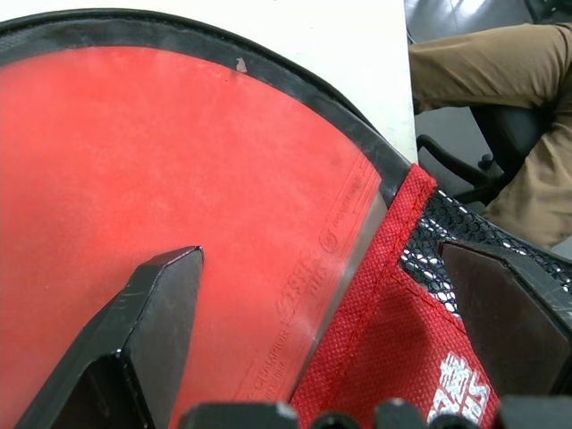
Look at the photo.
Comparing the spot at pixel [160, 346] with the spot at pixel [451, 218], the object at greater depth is the spot at pixel [451, 218].
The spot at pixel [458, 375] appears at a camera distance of 10.5 cm.
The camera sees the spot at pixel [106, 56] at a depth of 13.1 cm.
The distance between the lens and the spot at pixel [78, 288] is 9.2 cm.
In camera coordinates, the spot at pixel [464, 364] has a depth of 10.8 cm.
